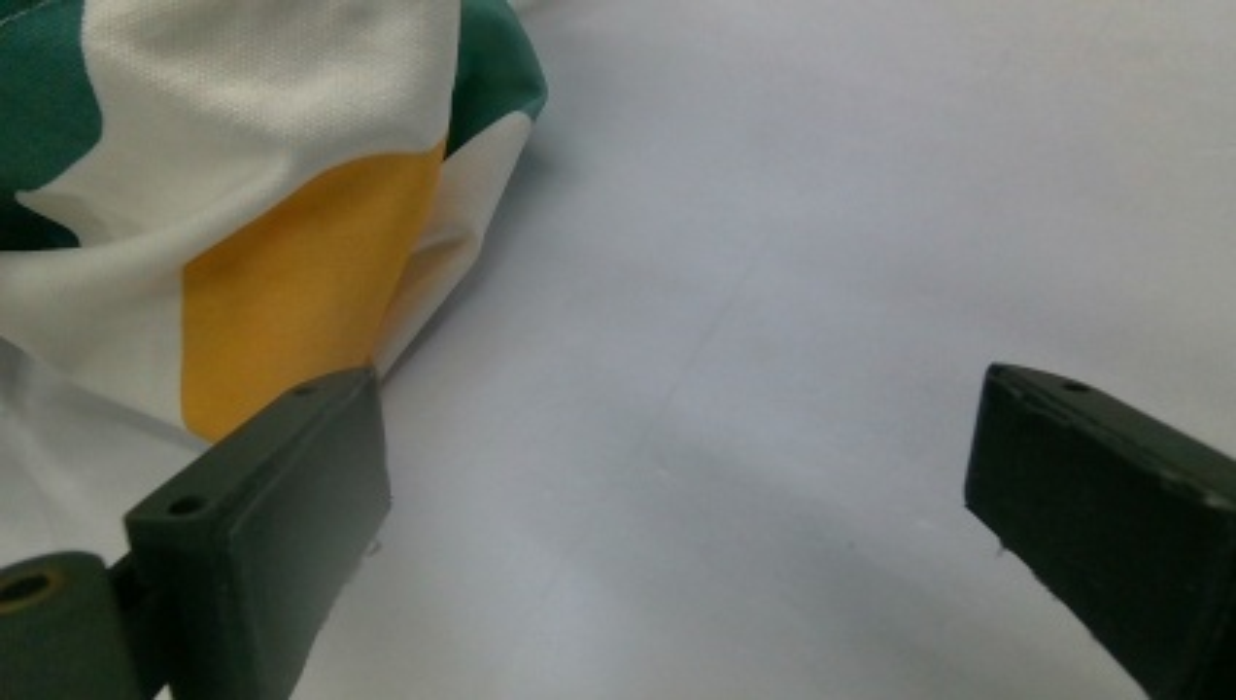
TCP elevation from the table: 0.05m
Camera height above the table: 0.15m
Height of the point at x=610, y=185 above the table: 0.00m
